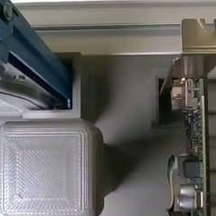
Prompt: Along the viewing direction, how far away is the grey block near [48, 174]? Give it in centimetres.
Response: Roughly 9.6 cm

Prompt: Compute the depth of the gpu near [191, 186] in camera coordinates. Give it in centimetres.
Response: Roughly 15.7 cm

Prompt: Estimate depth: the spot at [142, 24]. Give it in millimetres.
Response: Roughly 254 mm

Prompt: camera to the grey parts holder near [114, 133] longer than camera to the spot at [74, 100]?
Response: Yes

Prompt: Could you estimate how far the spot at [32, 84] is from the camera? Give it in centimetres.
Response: Roughly 17.1 cm

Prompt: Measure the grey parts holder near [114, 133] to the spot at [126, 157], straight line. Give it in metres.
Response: Roughly 0.018 m

